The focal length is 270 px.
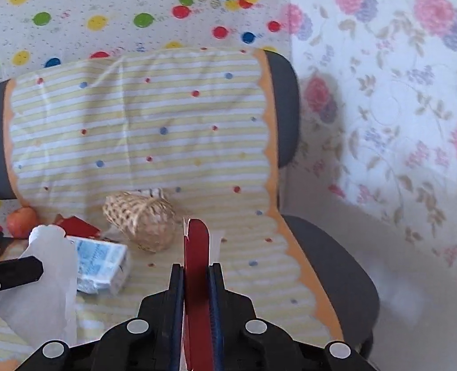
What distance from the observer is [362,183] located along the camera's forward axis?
2.227 feet

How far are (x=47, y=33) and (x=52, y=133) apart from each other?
31.0cm

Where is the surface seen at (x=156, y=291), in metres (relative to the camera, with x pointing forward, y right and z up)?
(0.352, -0.099, -0.148)

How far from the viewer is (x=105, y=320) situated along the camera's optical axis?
0.943 ft

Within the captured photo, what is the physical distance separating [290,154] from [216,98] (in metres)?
0.195

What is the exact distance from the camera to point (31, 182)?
18.51 inches

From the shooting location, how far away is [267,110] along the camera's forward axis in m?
0.542

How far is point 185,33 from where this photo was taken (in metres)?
0.668

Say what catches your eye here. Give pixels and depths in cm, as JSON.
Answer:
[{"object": "tissue", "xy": [45, 285], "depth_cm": 15.2}, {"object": "flattened red Ultraman carton", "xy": [197, 294], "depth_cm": 10.3}]

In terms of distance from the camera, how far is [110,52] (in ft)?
1.976

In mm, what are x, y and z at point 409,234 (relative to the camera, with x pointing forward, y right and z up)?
(547, 439, -106)

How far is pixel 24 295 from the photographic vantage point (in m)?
0.135

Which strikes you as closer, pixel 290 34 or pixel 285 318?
pixel 285 318

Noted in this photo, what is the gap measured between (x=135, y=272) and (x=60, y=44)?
23.19 inches

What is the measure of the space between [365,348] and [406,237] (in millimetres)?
352

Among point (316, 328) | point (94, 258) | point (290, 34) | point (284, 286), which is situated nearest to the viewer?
point (316, 328)

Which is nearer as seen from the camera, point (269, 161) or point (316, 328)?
point (316, 328)

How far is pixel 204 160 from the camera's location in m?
0.543
